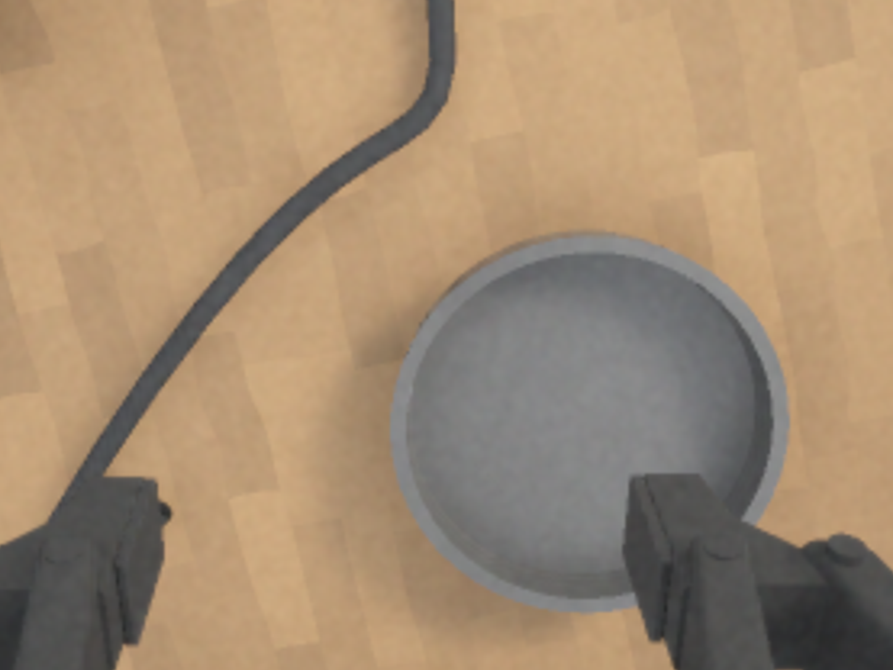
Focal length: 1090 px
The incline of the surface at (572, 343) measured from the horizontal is 0 degrees.
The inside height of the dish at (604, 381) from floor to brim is 1.1 centimetres.
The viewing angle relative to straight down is 14 degrees.
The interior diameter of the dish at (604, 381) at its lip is 8.4 centimetres.
